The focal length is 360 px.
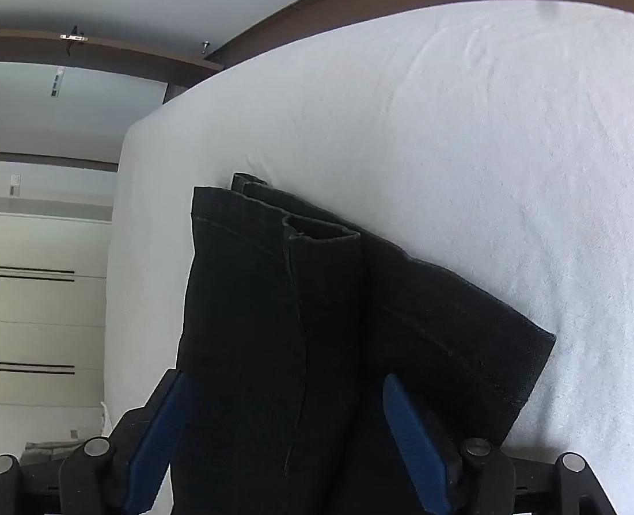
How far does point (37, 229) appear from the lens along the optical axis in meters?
1.881

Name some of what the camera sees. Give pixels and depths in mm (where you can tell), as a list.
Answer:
- doorway [55, 104]
- folded legs [284, 327]: 150 mm

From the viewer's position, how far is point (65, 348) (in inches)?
84.88

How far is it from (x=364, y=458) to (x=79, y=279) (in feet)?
8.739

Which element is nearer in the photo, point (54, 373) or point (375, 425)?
point (375, 425)

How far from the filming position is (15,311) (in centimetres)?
186.0

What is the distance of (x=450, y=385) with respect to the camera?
0.097 m

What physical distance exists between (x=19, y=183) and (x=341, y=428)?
312.8cm

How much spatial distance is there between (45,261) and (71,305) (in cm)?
39.3

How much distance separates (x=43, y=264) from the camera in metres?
1.953

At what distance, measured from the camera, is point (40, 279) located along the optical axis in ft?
6.405

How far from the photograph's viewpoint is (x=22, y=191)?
2065 mm

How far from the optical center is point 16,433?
5.602 feet

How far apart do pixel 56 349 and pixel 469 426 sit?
2944 mm

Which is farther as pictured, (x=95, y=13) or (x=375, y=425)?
(x=95, y=13)

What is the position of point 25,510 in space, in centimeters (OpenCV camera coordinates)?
(-6.4, 5.4, 4.2)

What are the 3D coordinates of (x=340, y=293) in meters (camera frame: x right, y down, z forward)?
(0.008, 0.012, 0.118)
